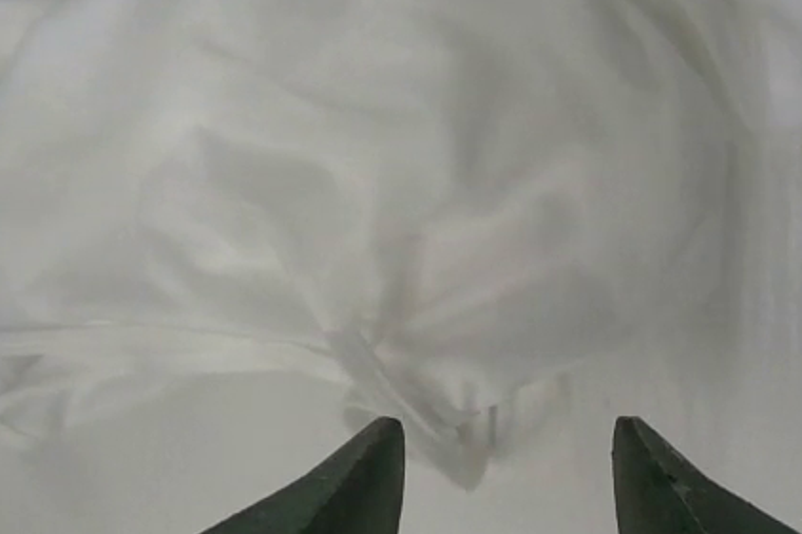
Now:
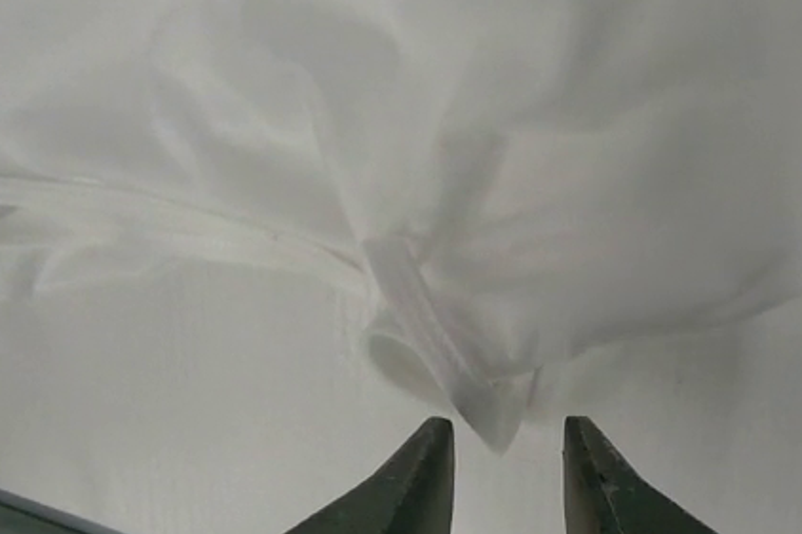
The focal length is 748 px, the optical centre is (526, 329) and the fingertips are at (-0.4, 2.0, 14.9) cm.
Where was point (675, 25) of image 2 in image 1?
[528, 130]
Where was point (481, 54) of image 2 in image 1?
[391, 175]
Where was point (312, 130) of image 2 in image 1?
[275, 253]
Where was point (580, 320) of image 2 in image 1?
[508, 366]
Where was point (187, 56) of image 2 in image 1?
[168, 211]
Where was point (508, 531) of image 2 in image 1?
out of view
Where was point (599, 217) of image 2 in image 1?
[508, 283]
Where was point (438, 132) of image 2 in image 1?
[370, 238]
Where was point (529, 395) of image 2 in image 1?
[488, 439]
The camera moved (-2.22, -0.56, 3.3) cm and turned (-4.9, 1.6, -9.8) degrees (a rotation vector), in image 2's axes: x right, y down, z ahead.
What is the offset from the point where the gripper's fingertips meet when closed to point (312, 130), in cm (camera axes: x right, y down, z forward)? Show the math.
Same point in image 1: (275, 253)
Lens distortion: small
With the camera's turn undone = (275, 253) rotated by (4.9, -1.6, 9.8) degrees = (270, 142)
Parallax in x = 270 - 312 = -42 px
Pixels from centre = 270 - 526 = -256 px
Depth = (focal length * move right - pixels from centre * move ahead) / parallax = (748 * (-2.22) - (-256) * 3.3) / (-42) = (-1660.56 - (-844.8)) / (-42) = -815.76 / (-42) = 19.4 cm
Right of the camera = (x - centre x) * depth / focal length = (312 - 526) * 19.4 / 748 = -5.6 cm
Down from the camera = (y - centre y) * depth / focal length = (130 - 329) * 19.4 / 748 = -5.2 cm
From the fingertips = (right, down, depth) - fingertips = (-5.6, -5.2, 19.4) - (-0.4, 2.0, 14.9) = (-5.2, -7.2, 4.5) cm
Between the fingers? no
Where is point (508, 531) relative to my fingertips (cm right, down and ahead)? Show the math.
Same point in image 1: out of view, so can't triangulate
Estimated depth: about 20.7 cm
Right of the camera = (x - centre x) * depth / focal length = (508 - 526) * 20.7 / 748 = -0.5 cm
Down from the camera = (y - centre y) * depth / focal length = (531 - 329) * 20.7 / 748 = 5.6 cm
From the fingertips = (right, down, depth) - fingertips = (-0.5, 5.6, 20.7) - (-0.4, 2.0, 14.9) = (-0.1, 3.6, 5.8) cm
Between the fingers? no
